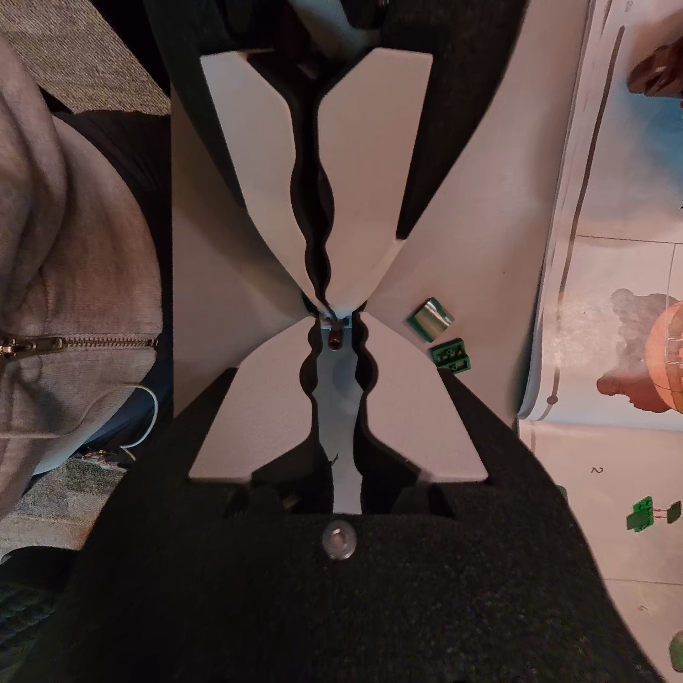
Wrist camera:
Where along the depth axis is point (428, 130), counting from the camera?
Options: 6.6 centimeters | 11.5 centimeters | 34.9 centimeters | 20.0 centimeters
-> 6.6 centimeters
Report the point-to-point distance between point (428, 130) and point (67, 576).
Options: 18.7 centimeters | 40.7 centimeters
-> 40.7 centimeters
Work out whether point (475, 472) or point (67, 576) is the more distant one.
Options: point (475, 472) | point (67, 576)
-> point (67, 576)
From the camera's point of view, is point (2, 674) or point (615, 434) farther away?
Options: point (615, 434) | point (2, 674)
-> point (2, 674)
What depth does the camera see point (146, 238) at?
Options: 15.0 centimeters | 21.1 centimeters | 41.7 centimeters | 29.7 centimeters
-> 21.1 centimeters
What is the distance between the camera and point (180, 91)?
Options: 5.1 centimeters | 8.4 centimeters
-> 8.4 centimeters
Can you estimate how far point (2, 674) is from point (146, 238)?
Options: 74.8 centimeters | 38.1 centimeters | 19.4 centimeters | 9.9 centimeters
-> 38.1 centimeters
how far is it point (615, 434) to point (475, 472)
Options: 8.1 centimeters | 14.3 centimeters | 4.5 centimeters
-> 14.3 centimeters
